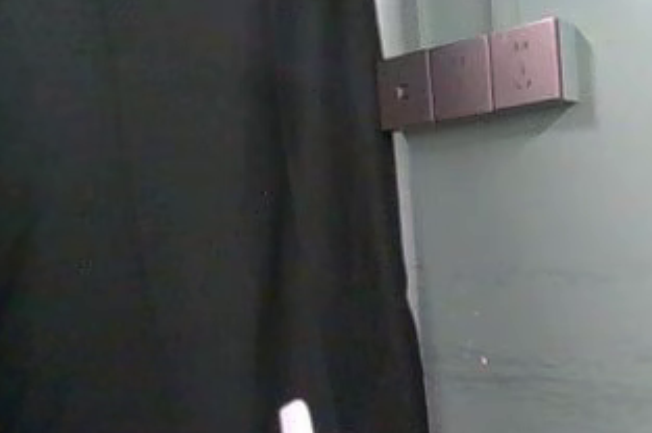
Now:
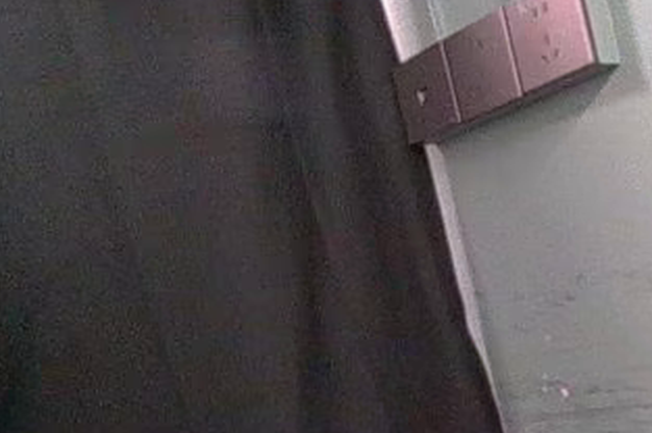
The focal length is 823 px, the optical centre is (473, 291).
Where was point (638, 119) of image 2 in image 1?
[585, 148]
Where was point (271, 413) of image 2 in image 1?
[229, 345]
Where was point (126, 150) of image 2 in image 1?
[136, 94]
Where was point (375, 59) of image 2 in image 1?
[363, 50]
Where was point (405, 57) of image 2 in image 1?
[389, 55]
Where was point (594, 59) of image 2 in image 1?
[560, 95]
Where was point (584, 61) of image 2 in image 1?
[551, 95]
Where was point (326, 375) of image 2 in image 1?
[279, 319]
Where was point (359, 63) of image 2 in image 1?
[348, 50]
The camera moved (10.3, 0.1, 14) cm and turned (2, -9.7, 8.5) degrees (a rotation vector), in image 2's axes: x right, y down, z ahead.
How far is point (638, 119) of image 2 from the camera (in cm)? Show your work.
Same point in image 1: (585, 148)
Lens distortion: small
Corrected for the turn = (585, 148) rotated by (-2, 9.7, -8.5) degrees = (709, 147)
Disparity in x = 709 - 638 = 71 px
Pixels from centre = 709 - 473 = 236 px
Depth = (focal length * move right - pixels from centre * move ahead) / disparity = (823 * 10.3 - 236 * 14) / 71 = (8476.9 - 3304) / 71 = 5172.9 / 71 = 72.9 cm
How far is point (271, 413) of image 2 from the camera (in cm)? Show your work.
Same point in image 1: (229, 345)
Lens distortion: small
Corrected for the turn = (229, 345) rotated by (-2, 9.7, -8.5) degrees = (386, 396)
Disparity in x = 386 - 271 = 115 px
Pixels from centre = 386 - 473 = -87 px
Depth = (focal length * move right - pixels from centre * move ahead) / disparity = (823 * 10.3 - (-87) * 14) / 115 = (8476.9 - (-1218)) / 115 = 9694.9 / 115 = 84.3 cm
